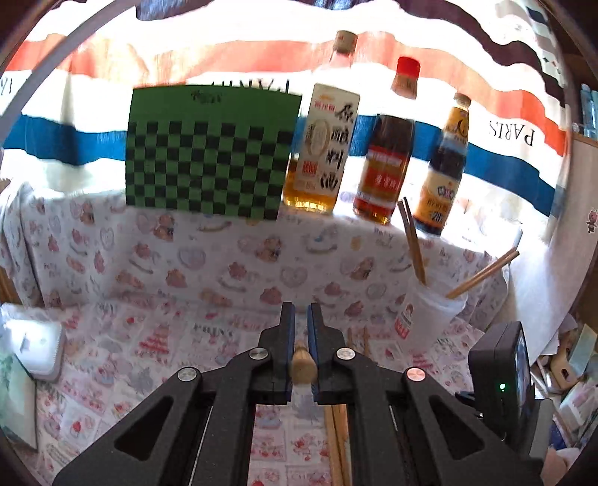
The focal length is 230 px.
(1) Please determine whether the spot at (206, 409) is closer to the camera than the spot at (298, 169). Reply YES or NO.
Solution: YES
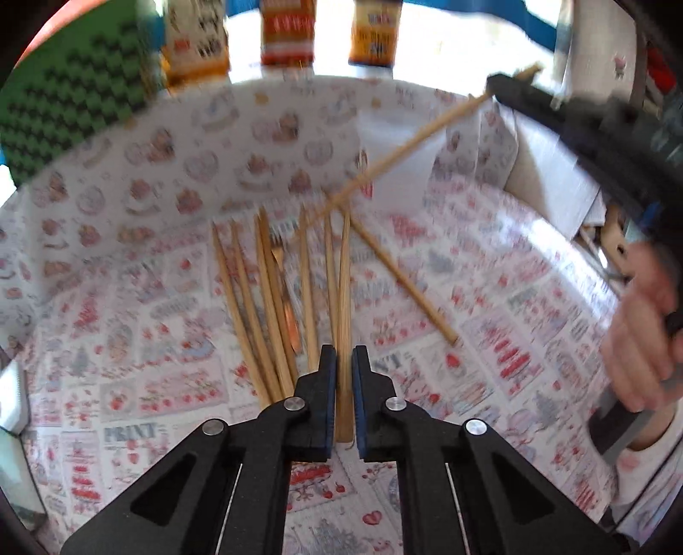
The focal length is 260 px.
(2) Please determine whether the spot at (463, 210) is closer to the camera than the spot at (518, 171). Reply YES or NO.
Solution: YES
